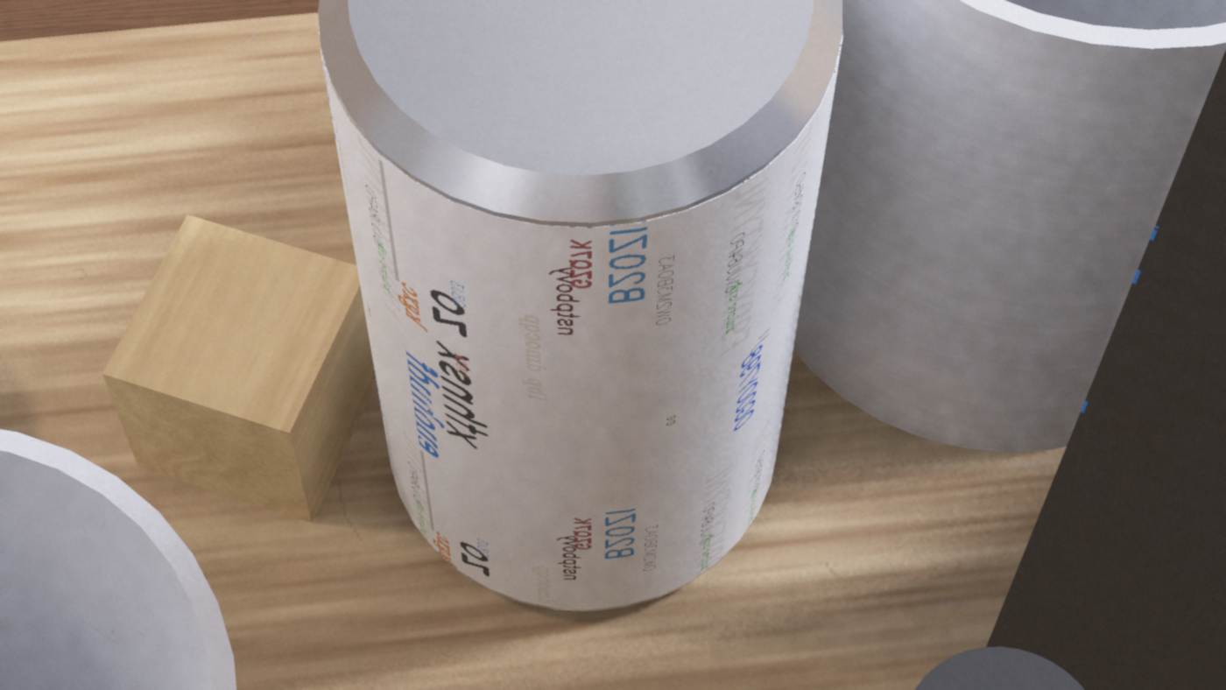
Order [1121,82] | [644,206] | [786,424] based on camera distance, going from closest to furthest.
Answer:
1. [644,206]
2. [1121,82]
3. [786,424]

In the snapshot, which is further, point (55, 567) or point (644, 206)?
point (55, 567)

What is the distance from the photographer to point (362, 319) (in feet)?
1.190

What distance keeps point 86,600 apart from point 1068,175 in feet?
0.495

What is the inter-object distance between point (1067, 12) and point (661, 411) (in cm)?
14.5

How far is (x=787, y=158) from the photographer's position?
26.8 cm

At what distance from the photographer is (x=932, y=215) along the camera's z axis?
325mm

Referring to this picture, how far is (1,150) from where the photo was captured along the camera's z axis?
407 millimetres

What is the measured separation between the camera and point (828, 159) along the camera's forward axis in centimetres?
33.6

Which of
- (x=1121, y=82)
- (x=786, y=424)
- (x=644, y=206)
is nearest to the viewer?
(x=644, y=206)

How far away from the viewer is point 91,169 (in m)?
0.405

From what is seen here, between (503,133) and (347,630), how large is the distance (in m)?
0.126

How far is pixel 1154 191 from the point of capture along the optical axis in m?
0.310

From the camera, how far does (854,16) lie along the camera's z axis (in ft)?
1.002

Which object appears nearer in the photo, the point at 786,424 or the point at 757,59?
the point at 757,59

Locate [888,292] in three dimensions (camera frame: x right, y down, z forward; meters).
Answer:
(0.044, -0.008, 0.348)

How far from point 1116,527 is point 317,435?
0.504 ft

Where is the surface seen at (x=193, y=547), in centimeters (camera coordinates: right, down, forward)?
(-7.0, 3.4, 36.6)

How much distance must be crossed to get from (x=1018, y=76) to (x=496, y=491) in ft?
0.320

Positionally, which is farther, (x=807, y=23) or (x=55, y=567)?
(x=55, y=567)

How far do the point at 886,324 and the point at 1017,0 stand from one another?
0.083 m

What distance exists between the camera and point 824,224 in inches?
13.74

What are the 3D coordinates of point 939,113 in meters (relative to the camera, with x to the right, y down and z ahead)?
(0.045, -0.032, 0.305)
